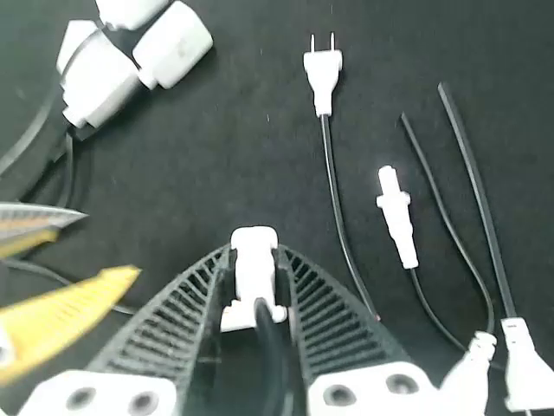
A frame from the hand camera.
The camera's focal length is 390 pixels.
Given point (376, 304) and point (28, 35), return the one farther from the camera. point (28, 35)
If I'm looking through this camera, how far away is the slim plug @ (396, 217)? No need to be exact. Don't use digits. twenty-one centimetres
Seen from the camera, which is farther off, point (106, 34) or point (83, 194)? point (106, 34)
Point (531, 244) is less than 10 centimetres from camera, true? no
